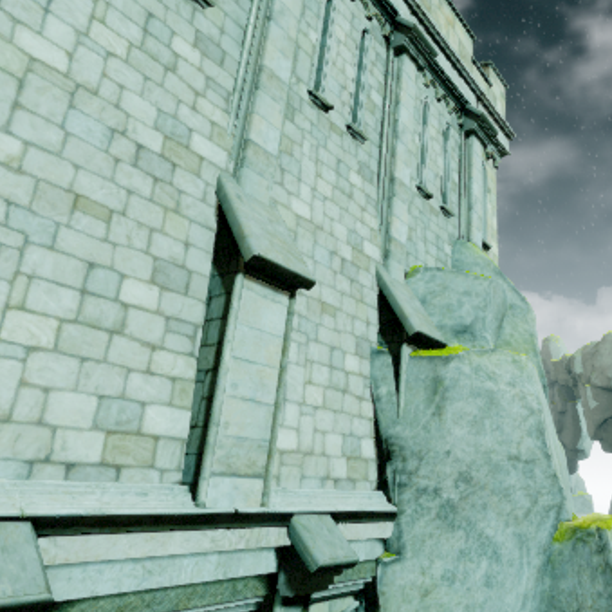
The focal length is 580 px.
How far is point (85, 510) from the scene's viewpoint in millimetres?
4686

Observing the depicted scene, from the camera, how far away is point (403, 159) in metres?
9.76

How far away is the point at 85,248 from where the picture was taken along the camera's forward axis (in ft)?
17.5

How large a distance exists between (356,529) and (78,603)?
322cm

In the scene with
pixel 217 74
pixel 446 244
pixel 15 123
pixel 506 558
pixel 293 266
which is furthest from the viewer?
pixel 446 244

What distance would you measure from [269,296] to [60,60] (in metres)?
2.91

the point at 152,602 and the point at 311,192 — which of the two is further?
the point at 311,192

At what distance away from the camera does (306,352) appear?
7324 mm

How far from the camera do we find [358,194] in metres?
8.92

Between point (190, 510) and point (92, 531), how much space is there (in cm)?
84

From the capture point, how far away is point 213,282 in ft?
20.5

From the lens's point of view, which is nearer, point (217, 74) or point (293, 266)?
point (293, 266)

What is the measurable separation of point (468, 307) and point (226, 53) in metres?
5.44

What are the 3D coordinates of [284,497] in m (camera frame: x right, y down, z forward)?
(-0.15, 1.93, 6.42)

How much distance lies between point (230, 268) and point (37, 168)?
1.92 meters

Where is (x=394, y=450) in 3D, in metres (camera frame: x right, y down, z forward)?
(1.23, 1.88, 7.88)

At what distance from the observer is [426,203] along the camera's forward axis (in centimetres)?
1083

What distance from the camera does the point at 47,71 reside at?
17.3 feet

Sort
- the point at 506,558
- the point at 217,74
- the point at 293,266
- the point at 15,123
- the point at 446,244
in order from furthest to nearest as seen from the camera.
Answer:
the point at 446,244
the point at 506,558
the point at 217,74
the point at 293,266
the point at 15,123

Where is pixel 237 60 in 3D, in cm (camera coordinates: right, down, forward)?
(-83, -311, 722)

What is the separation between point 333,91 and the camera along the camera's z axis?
8.77 meters

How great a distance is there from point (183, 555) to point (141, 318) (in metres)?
2.04
